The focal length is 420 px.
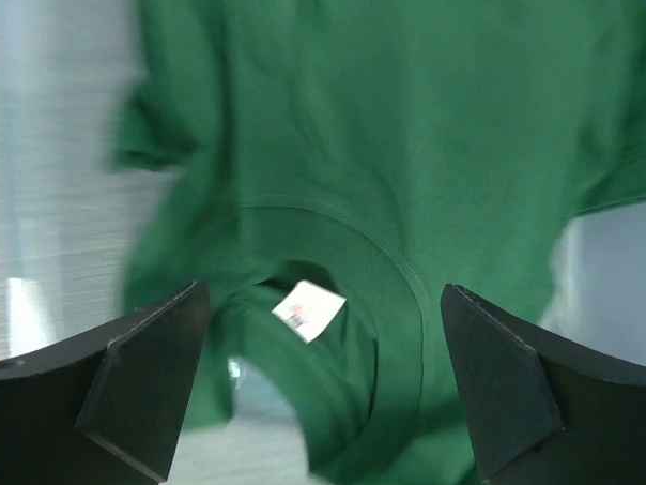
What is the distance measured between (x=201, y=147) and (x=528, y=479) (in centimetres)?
18.1

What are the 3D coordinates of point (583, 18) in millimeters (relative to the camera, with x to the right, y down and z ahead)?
(128, -110, 200)

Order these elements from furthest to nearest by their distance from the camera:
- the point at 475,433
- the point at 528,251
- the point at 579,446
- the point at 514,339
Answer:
the point at 528,251, the point at 475,433, the point at 514,339, the point at 579,446

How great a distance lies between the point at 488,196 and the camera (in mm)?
218

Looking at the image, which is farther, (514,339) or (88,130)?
(88,130)

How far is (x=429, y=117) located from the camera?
0.209 meters

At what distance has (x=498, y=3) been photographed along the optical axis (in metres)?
0.198

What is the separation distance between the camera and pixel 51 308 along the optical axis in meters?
0.213

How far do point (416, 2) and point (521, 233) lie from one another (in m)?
0.128

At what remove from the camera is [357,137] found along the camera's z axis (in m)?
0.208

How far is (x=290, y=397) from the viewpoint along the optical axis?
0.736ft

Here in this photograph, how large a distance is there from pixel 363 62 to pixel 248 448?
0.216m

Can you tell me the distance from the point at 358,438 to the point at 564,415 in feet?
0.606

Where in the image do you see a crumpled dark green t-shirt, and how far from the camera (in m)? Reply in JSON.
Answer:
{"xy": [415, 142], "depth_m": 0.211}

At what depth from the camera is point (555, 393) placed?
7.2 cm

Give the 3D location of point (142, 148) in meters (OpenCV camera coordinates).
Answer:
(-0.086, -0.045, 0.200)

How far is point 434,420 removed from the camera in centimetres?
24.2

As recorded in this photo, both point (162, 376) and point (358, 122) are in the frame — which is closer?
point (162, 376)
